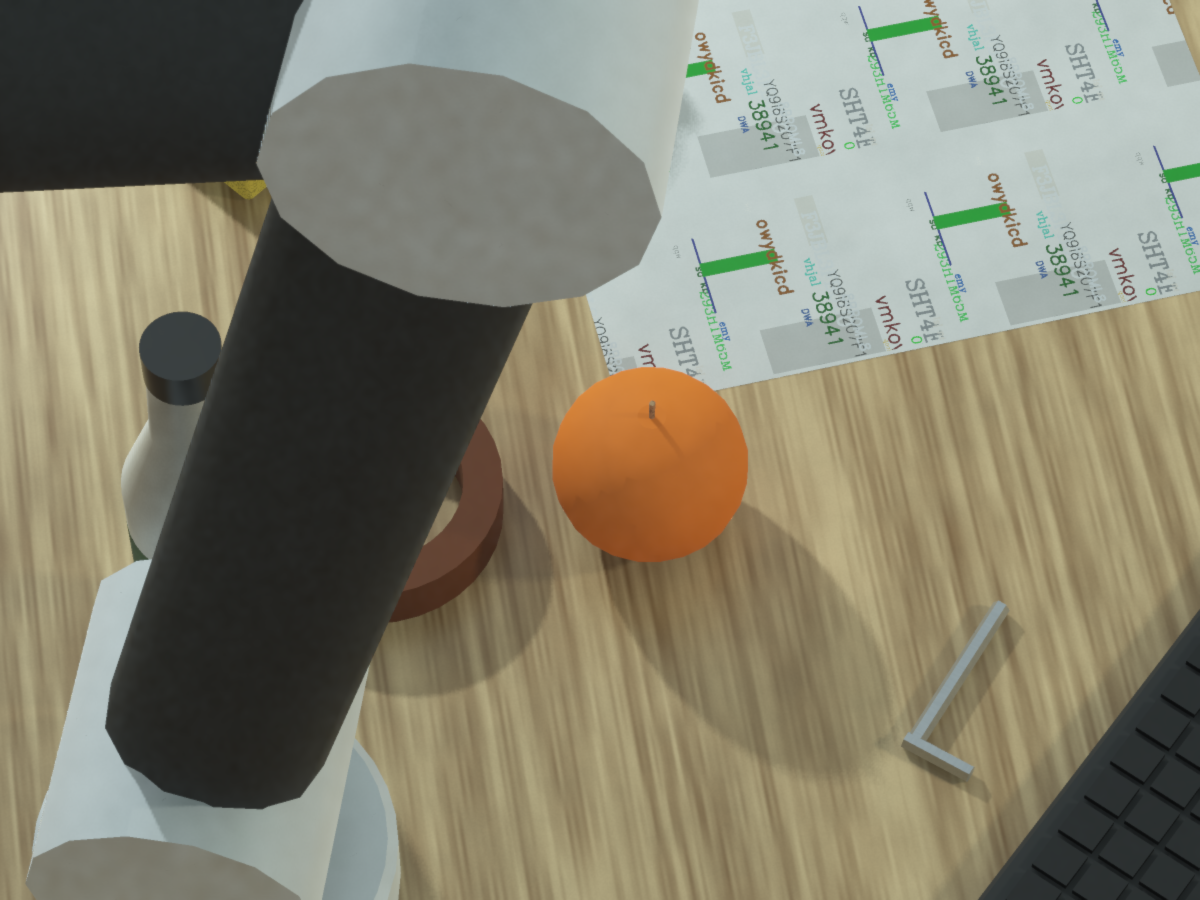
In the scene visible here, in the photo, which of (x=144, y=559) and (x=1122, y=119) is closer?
(x=144, y=559)

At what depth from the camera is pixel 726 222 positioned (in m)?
1.788

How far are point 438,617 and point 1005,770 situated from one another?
0.241 m

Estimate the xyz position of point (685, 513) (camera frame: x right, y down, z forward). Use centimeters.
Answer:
(3.5, 2.6, 164.6)

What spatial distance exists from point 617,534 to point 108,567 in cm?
21.6

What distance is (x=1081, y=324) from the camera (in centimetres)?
176.2

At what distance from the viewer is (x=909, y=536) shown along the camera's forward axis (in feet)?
5.594

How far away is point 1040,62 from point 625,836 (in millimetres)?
431

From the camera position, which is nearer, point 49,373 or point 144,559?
point 144,559

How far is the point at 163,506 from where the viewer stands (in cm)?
153.1

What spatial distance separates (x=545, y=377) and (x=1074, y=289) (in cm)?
23.5

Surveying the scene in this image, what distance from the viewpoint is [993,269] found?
1.776m

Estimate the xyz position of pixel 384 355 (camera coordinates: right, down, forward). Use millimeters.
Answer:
(-63, -28, 1192)

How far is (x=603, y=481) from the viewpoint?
1.644 metres

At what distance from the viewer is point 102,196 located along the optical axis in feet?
5.881

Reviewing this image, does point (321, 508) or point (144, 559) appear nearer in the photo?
point (321, 508)

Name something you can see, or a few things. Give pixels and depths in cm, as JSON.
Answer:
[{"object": "hex key", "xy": [947, 694], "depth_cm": 165.8}]

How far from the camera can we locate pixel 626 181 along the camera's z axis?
1069mm
